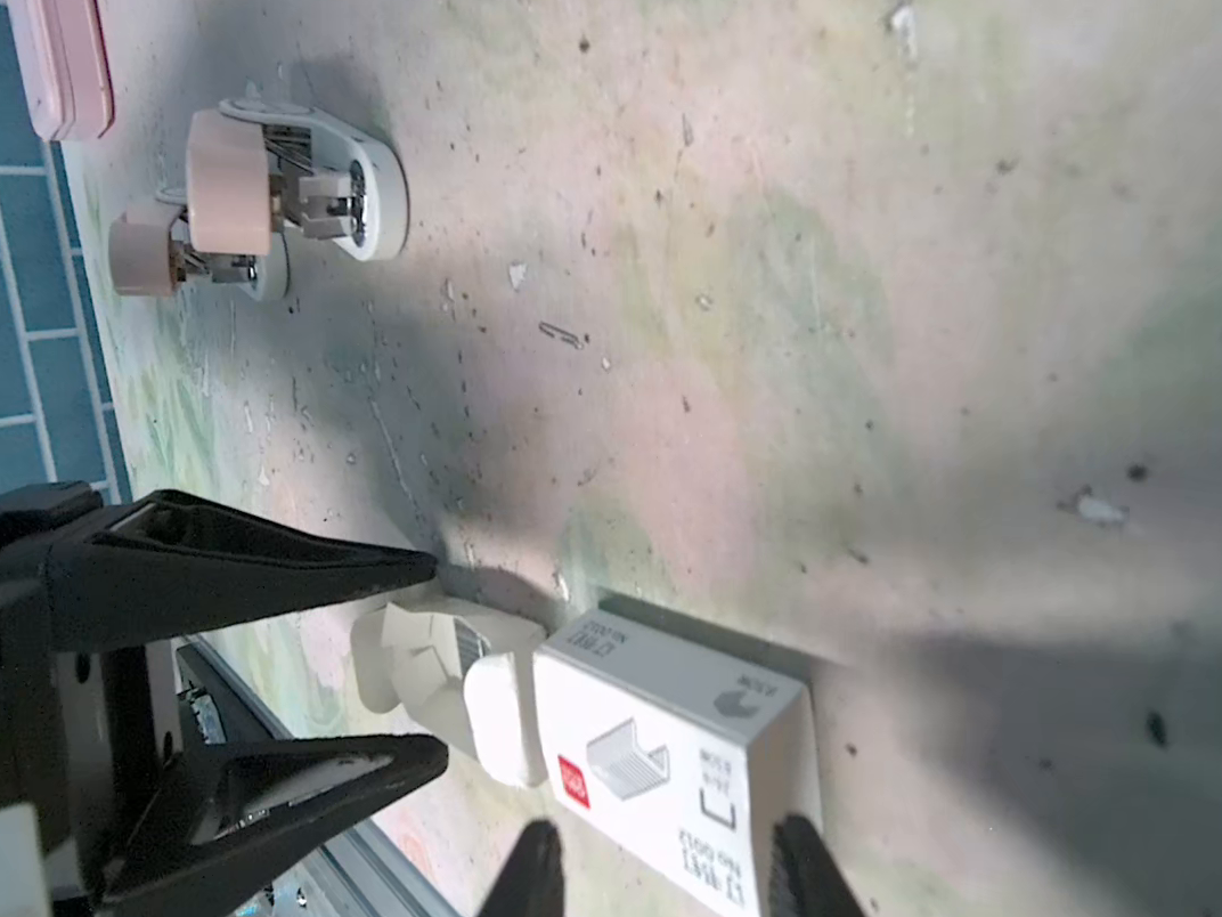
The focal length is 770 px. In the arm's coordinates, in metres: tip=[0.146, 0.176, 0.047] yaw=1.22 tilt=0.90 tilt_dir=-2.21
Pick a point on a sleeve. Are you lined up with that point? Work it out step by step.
Sleeve: at (669, 770)
Going straight down, the gripper lands at: (783, 767)
Offset right in the picture ≈ -0.017 m
Offset up in the picture ≈ -0.008 m
Picture right, in the arm's axes = (cos(yaw), sin(yaw)) = (cos(1.22), sin(1.22)) = (0.344, 0.939)
Picture up, in the arm's axes = (-sin(yaw), cos(yaw)) = (-0.939, 0.344)
Move = offset right × picture right + offset up × picture up = -0.017 × (0.344, 0.939) + (-0.008) × (-0.939, 0.344) = (0.002, -0.019) m
Goal = tip + move = (0.146, 0.176) + (0.002, -0.019) = (0.148, 0.157) m
Distance to move = √(0.002² + (-0.019)²) = 0.019 m
Lined up (within 0.02 m)? 0.019 < 0.02, so yes
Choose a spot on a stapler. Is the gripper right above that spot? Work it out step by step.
Stapler: at (291, 200)
Going straight down, the gripper lands at: (783, 767)
Offset right in the picture ≈ -0.138 m
Offset up in the picture ≈ 0.074 m
Picture right, in the arm's axes = (cos(yaw), sin(yaw)) = (cos(1.22), sin(1.22)) = (0.344, 0.939)
Picture up, in the arm's axes = (-sin(yaw), cos(yaw)) = (-0.939, 0.344)
Move = offset right × picture right + offset up × picture up = -0.138 × (0.344, 0.939) + 0.074 × (-0.939, 0.344) = (-0.117, -0.104) m
Goal = tip + move = (0.146, 0.176) + (-0.117, -0.104) = (0.029, 0.072) m
Distance to move = √((-0.117)² + (-0.104)²) = 0.157 m
Lined up (within 0.02 m)? 0.157 ≥ 0.02, so no
